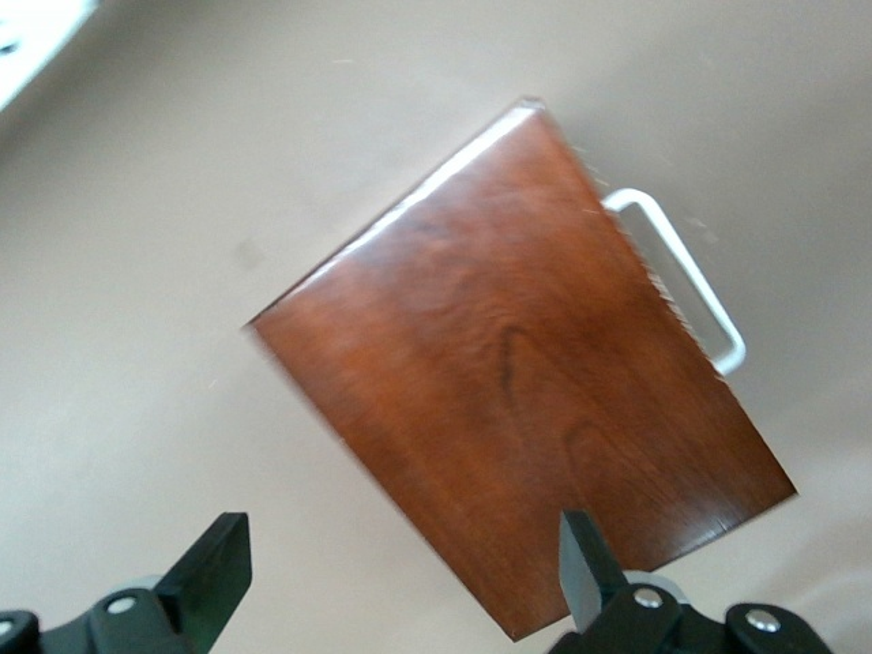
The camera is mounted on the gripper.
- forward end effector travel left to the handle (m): 0.227
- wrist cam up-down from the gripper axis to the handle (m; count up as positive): +0.140
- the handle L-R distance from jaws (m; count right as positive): +0.140
